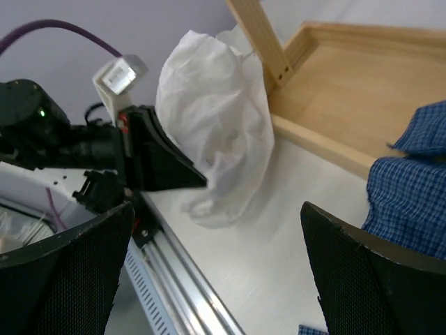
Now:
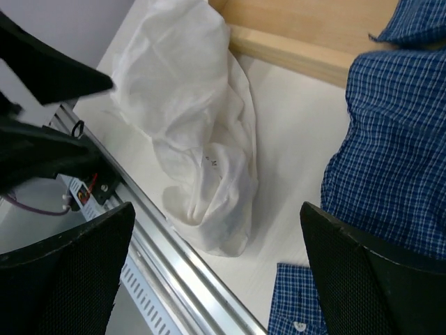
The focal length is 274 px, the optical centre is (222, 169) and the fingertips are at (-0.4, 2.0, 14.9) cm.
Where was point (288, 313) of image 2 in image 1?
out of view
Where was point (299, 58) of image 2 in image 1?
[329, 151]
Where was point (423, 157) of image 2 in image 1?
[430, 248]
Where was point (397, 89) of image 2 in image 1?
[408, 191]
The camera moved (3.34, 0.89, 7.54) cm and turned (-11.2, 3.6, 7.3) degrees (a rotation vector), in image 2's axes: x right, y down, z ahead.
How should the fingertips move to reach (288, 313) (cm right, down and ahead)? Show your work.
Match in image 1: out of view, so can't triangulate
Depth ≈ 28.6 cm
Right of the camera ≈ 7.0 cm
Down from the camera ≈ 15.2 cm
Offset = (right, down, depth) - fingertips = (7.0, 15.2, 28.6) - (-0.4, 2.0, 14.9) = (7.4, 13.2, 13.7) cm
If I closed now, would that point be between the fingertips? no
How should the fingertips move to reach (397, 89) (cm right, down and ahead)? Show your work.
Match in image 1: (408, 191)
Lens distortion: small
With the camera's turn undone = (408, 191) rotated by (11.2, -3.6, -7.3) degrees = (384, 115)
Disparity in y = 115 - 89 = 26 px
Pixels from centre = 115 - 169 = -54 px
Depth = (focal length * move down - pixels from centre * move ahead) / disparity = (274 * 0.89 - (-54) * 7.54) / 26 = (243.86 - (-407.16)) / 26 = 651.02 / 26 = 25.0 cm
Right of the camera ≈ 16.2 cm
Down from the camera ≈ -7.4 cm
Offset = (right, down, depth) - fingertips = (16.2, -7.4, 25.0) - (-0.4, 2.0, 14.9) = (16.6, -9.4, 10.1) cm
If I closed now, would that point be between the fingertips? no
